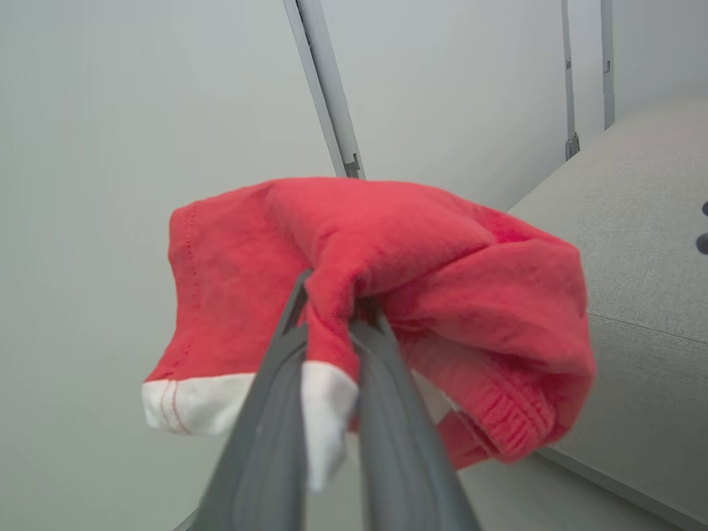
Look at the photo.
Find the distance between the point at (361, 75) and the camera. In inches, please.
Maybe 27.9 in.

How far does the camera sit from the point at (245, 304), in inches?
Close to 4.7 in.

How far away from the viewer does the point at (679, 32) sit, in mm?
I'd estimate 1060 mm.

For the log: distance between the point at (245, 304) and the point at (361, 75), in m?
My estimate is 0.712 m.

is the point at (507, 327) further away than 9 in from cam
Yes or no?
No

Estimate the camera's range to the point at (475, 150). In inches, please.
Around 40.4 in.

